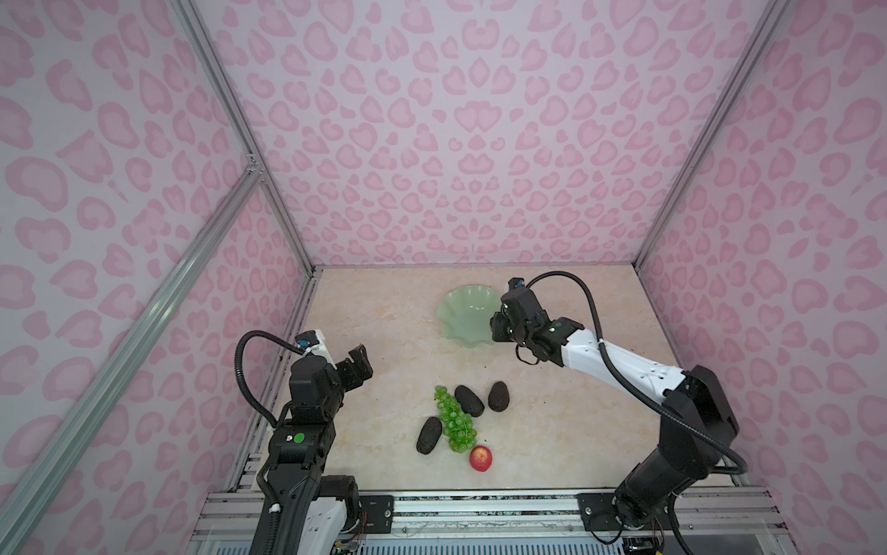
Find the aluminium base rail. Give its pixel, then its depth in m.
(747, 521), 0.738 m
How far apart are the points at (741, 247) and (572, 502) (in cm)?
72.7
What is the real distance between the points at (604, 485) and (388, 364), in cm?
61.8
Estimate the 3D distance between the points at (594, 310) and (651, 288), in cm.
72.3
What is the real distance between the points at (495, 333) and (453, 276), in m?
0.466
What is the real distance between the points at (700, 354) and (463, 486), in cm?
75.9
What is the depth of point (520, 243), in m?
1.202
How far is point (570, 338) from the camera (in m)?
0.600
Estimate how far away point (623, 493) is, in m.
0.662
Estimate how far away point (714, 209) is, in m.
0.922
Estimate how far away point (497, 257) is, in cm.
124.6
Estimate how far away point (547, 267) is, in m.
1.240
